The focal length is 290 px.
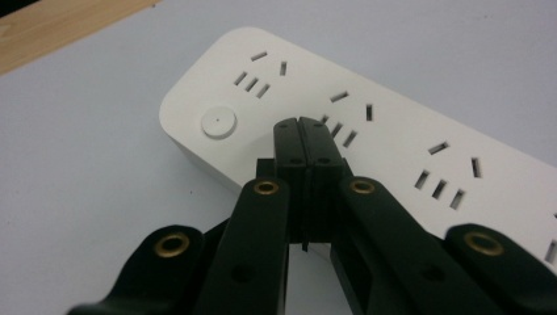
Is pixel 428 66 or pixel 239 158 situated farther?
pixel 428 66

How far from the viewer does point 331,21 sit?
17.5 cm

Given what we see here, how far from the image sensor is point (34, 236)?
14.2cm

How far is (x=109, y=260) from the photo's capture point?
0.13 metres

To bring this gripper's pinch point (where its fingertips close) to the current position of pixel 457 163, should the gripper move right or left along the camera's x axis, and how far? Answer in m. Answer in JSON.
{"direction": "right", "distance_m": 0.059}

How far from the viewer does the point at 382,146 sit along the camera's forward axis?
10.7cm

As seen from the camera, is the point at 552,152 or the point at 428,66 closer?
the point at 552,152

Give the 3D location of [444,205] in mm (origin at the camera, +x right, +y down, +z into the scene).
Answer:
(56, 16, 96)

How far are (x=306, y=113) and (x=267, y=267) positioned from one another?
0.07 metres

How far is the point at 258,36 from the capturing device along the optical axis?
5.32 inches

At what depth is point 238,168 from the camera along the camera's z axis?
0.11 m

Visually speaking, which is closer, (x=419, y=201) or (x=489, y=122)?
(x=419, y=201)

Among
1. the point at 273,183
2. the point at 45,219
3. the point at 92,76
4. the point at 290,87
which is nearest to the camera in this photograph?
the point at 273,183

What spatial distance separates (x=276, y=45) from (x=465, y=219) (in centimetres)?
10.3

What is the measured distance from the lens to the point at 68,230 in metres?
0.14

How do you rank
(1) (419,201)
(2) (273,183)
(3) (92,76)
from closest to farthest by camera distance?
(2) (273,183)
(1) (419,201)
(3) (92,76)

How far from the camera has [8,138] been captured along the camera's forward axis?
16.9 cm

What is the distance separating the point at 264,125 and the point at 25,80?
17.9 cm

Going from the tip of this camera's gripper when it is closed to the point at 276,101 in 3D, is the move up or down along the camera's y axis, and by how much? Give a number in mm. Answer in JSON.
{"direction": "up", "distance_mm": 19}

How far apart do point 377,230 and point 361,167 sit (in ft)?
0.15

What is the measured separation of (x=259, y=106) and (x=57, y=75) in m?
0.15

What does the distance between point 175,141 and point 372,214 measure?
88 mm

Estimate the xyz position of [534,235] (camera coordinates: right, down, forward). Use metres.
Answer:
(0.081, 0.025, 0.090)

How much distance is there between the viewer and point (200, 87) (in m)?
0.13

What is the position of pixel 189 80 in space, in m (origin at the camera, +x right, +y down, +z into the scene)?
(-0.040, -0.035, 0.129)

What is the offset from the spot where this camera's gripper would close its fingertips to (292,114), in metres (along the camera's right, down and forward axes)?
(0.001, -0.013, 0.008)

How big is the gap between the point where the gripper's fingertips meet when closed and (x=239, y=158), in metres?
0.02
